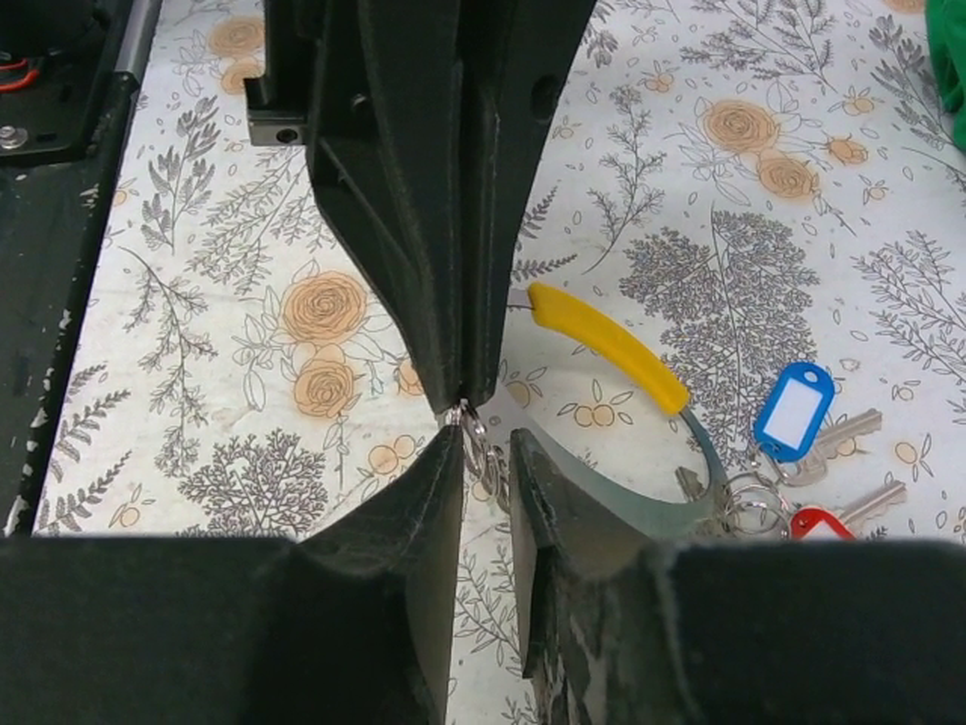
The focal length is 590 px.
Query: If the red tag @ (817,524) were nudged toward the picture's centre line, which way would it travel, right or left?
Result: left
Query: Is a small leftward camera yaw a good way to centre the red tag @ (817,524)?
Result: no
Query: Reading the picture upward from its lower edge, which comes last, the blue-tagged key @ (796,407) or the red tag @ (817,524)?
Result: the blue-tagged key
